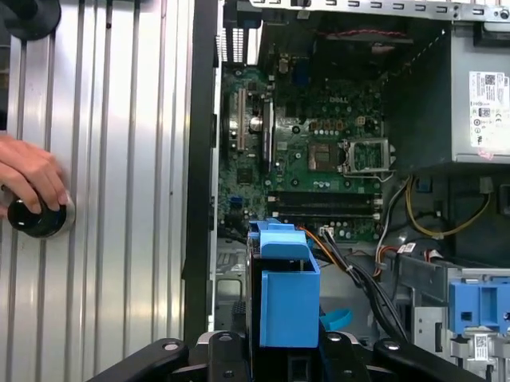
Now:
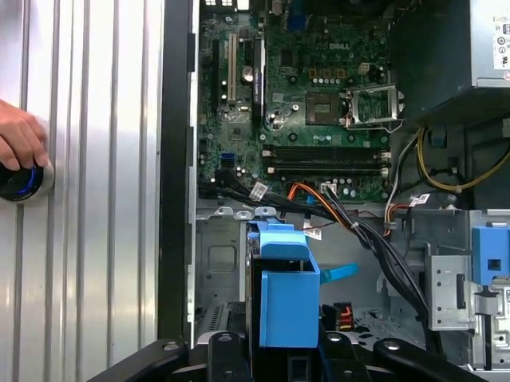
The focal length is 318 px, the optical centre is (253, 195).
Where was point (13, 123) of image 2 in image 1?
[40, 170]
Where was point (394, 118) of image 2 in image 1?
[386, 169]
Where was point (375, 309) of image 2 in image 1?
[366, 337]
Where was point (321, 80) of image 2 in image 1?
[321, 132]
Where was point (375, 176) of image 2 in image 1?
[368, 219]
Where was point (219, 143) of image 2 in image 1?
[229, 187]
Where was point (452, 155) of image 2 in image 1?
[437, 198]
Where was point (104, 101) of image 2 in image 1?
[122, 144]
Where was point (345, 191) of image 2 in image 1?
[341, 233]
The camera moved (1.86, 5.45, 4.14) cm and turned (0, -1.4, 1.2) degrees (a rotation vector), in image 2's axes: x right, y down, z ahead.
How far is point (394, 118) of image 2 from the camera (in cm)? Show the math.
Same point in image 1: (386, 169)
Lens distortion: small
With the camera's turn undone = (386, 169) rotated by (0, 1.4, -1.2) degrees = (395, 166)
Disparity in y = 166 - 118 = 48 px
Pixels from centre = 166 - 195 = -29 px
Depth = (focal length * move down - pixels from centre * move ahead) / disparity = (318 * 5.45 - (-29) * 4.14) / 48 = (1733.1 - (-120.06)) / 48 = 1853.16 / 48 = 38.6 cm
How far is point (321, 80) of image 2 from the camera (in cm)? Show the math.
Same point in image 1: (321, 132)
Lens distortion: small
With the camera's turn undone = (321, 132) rotated by (0, 1.4, -1.2) degrees = (328, 130)
Disparity in y = 130 - 80 = 50 px
Pixels from centre = 130 - 195 = -65 px
Depth = (focal length * move down - pixels from centre * move ahead) / disparity = (318 * 5.45 - (-65) * 4.14) / 50 = (1733.1 - (-269.1)) / 50 = 2002.2 / 50 = 40.0 cm
